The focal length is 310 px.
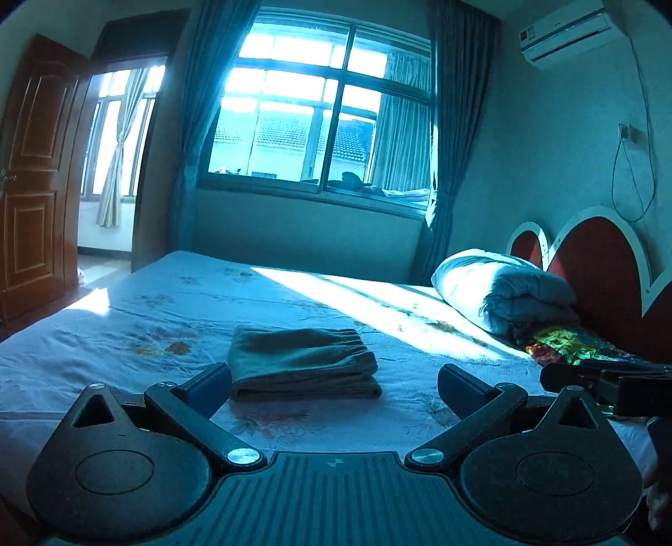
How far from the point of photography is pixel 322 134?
2025 millimetres

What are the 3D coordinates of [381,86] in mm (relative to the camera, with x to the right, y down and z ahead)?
(324, -1468, 1898)

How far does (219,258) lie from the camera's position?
1911mm

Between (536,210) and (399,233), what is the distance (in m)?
0.949

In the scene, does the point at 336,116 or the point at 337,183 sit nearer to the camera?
the point at 336,116

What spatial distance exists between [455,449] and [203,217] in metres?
2.067

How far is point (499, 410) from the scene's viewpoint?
0.254 feet

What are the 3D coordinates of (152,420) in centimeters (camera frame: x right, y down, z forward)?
(-5.7, 4.0, 7.9)

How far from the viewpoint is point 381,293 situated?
1.414m

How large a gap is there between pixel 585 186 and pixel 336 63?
183.9 cm

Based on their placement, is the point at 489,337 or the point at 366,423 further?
the point at 489,337

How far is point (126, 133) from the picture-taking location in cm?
278.3

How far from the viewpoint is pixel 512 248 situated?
5.620 ft

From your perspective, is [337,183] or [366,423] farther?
[337,183]

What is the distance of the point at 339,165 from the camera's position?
7.456 ft

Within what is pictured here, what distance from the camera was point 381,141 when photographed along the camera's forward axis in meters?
2.240

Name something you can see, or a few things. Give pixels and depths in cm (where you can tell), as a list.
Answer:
- window [323, 125]
- rolled quilt [499, 289]: 106.2 cm
- air conditioner [566, 31]
- bed [125, 336]: 61.5 cm
- pants [303, 363]
- red headboard [596, 269]: 105.5 cm

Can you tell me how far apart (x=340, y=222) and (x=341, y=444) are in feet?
5.669
